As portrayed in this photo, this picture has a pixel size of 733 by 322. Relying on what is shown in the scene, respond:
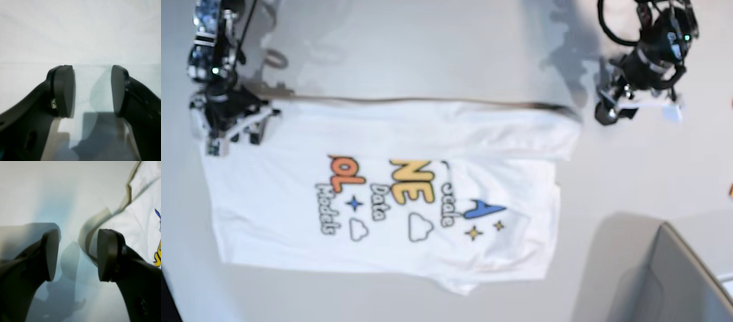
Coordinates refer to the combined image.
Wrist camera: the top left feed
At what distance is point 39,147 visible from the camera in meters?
0.079

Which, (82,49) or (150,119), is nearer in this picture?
(150,119)

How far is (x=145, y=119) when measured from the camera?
63 mm

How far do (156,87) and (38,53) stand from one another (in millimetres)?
129

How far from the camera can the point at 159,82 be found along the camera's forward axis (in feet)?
0.367

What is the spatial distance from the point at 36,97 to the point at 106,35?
109mm

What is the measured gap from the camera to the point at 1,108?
0.125 metres

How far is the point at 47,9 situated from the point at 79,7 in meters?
0.039

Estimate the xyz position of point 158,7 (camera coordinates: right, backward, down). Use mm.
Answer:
(100, -144, -94)

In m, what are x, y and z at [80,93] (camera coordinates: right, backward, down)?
(0.001, -0.118, 0.013)

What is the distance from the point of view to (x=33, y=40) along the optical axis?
15.3 centimetres

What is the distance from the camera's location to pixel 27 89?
126 mm

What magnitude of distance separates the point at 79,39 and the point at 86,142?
0.362ft

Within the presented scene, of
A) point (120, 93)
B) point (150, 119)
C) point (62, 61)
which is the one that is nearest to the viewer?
point (150, 119)

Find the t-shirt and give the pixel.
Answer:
[90,33]

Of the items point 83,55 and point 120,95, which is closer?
point 120,95

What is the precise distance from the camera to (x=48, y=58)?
0.137m

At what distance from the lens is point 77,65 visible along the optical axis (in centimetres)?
12.6
